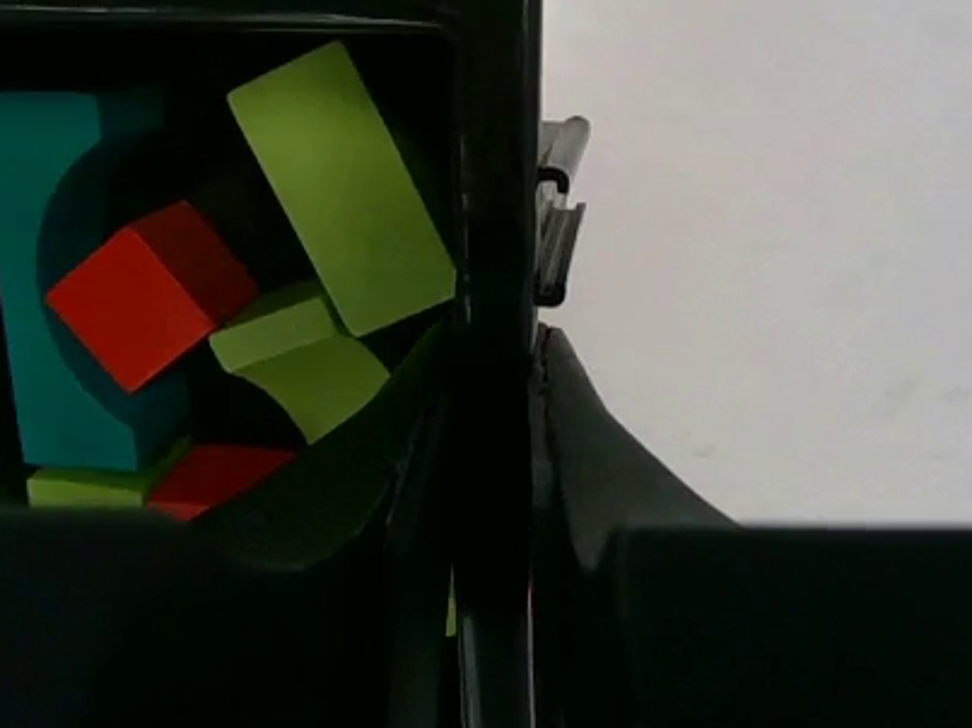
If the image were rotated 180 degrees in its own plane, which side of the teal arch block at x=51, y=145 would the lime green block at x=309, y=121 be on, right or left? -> left
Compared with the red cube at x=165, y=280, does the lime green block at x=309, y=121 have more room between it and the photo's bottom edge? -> yes
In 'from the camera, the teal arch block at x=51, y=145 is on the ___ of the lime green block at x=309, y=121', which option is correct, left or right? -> left
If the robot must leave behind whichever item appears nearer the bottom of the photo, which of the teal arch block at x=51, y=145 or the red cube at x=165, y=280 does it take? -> the teal arch block
